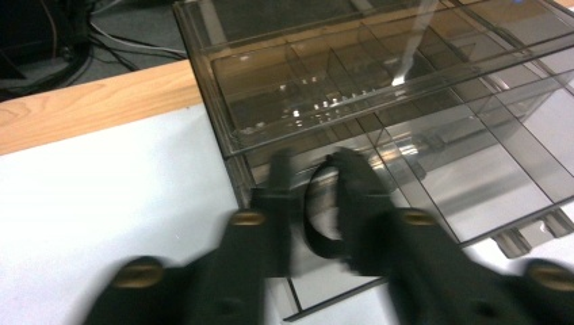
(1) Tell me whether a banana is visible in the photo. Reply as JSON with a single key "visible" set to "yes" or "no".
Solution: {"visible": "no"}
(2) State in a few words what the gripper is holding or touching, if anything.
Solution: A black ring-shaped object
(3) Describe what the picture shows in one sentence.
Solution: A blurry dark gripper with a black ring-shaped object between its fingers is over a clear, smoky-tinted container with compartments on a white surface, with a strip of light wood and some dark cables behind it.
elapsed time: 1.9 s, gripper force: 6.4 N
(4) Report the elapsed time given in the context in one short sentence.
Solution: The elapsed time is 1.9 s.
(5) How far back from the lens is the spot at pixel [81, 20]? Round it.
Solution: about 136 centimetres
